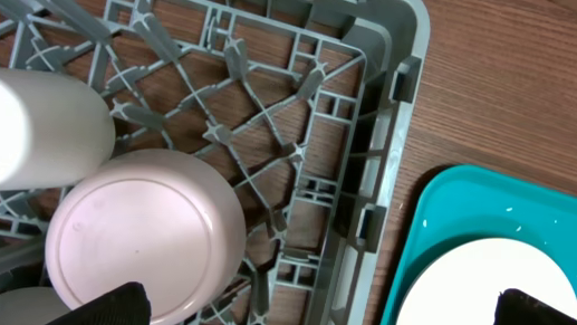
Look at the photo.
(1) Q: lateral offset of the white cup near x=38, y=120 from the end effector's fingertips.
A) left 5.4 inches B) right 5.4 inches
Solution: A
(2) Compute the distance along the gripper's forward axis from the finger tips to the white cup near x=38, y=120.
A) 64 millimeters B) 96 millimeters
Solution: B
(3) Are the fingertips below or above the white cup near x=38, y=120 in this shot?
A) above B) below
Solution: B
